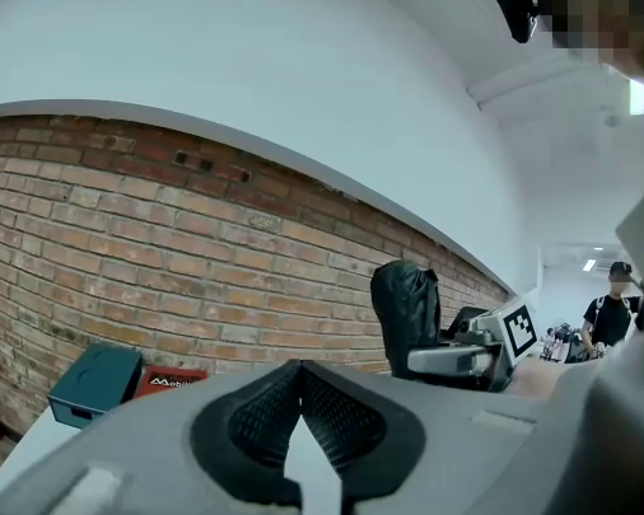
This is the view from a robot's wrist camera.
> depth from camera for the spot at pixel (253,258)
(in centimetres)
Roughly 54.2 cm.
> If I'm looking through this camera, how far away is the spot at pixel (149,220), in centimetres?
Looks like 39.5 cm.
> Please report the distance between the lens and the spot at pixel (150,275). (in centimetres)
Approximately 39.8 cm.
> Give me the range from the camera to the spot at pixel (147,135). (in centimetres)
Depth: 37.1 cm.
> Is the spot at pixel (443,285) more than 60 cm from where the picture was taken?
Yes.
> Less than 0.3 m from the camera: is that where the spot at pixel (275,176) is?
No.
